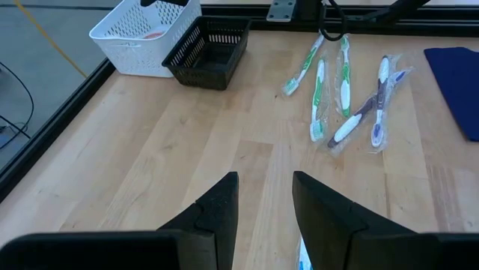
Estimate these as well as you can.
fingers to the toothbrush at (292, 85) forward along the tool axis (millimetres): 301
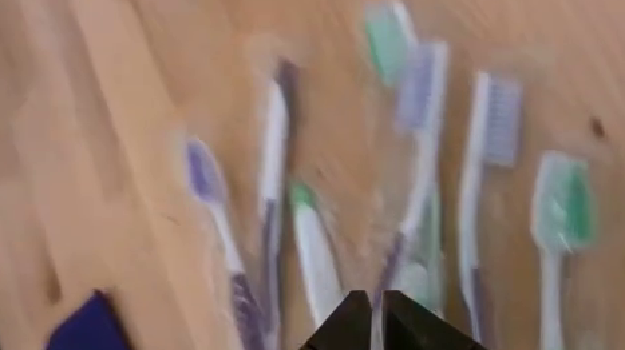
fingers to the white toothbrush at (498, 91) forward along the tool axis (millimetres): 58
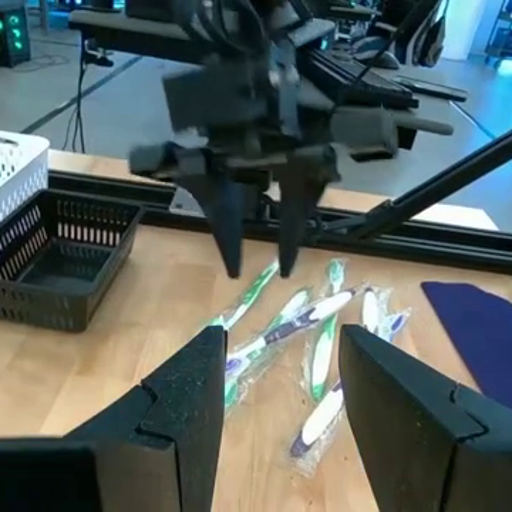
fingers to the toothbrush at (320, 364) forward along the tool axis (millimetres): 223
